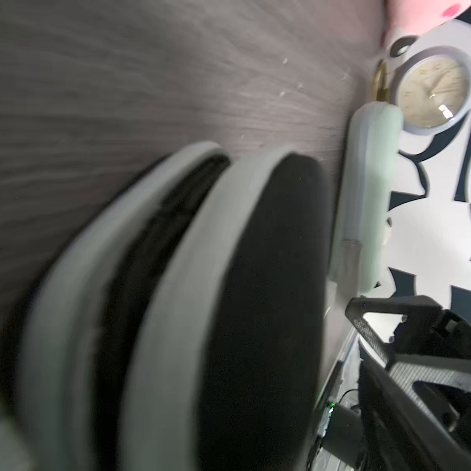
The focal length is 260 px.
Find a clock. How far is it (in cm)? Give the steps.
Position in the image: (432, 89)
Endpoints: (416, 54), (453, 124)
Apparent span = √((453 − 416)² + (124 − 54)²) = 79 px
Real span ≈ 8.4 cm
Depth = focal length × real span / apparent span = 260 × 8.4 / 79 = 27.6 cm
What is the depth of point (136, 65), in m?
0.067
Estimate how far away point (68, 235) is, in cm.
6.3
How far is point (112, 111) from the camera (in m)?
0.065
